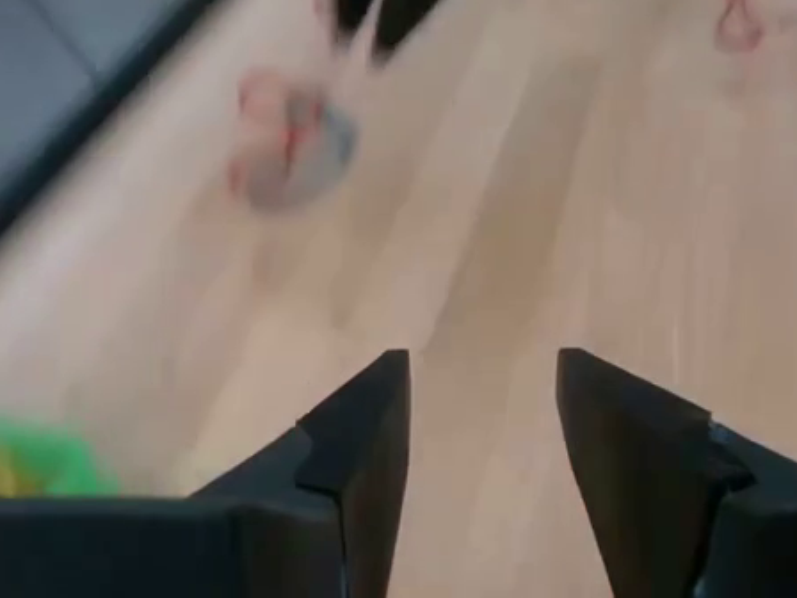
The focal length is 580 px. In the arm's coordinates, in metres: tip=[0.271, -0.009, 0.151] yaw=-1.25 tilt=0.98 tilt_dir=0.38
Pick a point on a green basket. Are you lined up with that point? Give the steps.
Green basket: pixel (25, 452)
Where the gripper would land if lowered vertically: (487, 553)
Error right in the picture ~ -0.189 m
Error up in the picture ~ 0.033 m
Picture right, in the arm's axes = (cos(yaw), sin(yaw)) = (cos(-1.25), sin(-1.25)) = (0.315, -0.949)
Picture up, in the arm's axes = (-sin(yaw), cos(yaw)) = (0.949, 0.315)
Move = error right * picture right + error up * picture up = -0.189 * (0.315, -0.949) + 0.033 * (0.949, 0.315) = (-0.028, 0.190) m
New position = tip + move = (0.271, -0.009) + (-0.028, 0.190) = (0.243, 0.181) m
Length of the move = sqrt((-0.028)**2 + 0.190**2) = 0.192 m
Lined up (within 0.02 m)? 0.192 >= 0.02, so no
